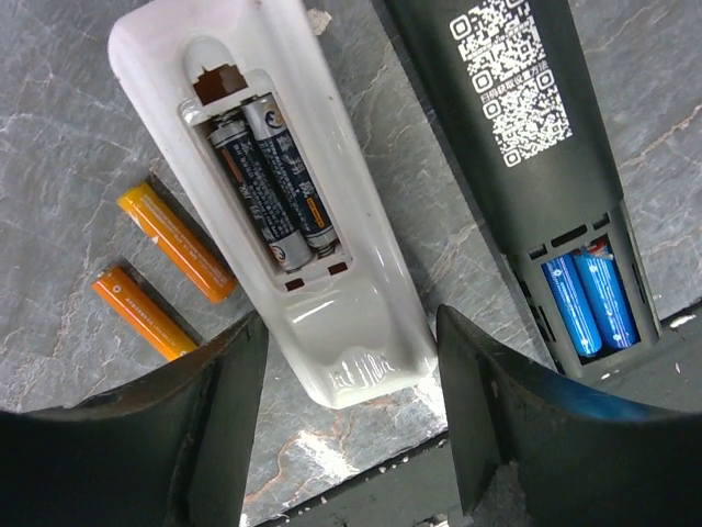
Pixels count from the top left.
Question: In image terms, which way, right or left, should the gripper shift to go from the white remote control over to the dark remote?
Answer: right

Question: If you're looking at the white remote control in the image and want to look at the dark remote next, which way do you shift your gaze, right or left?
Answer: right

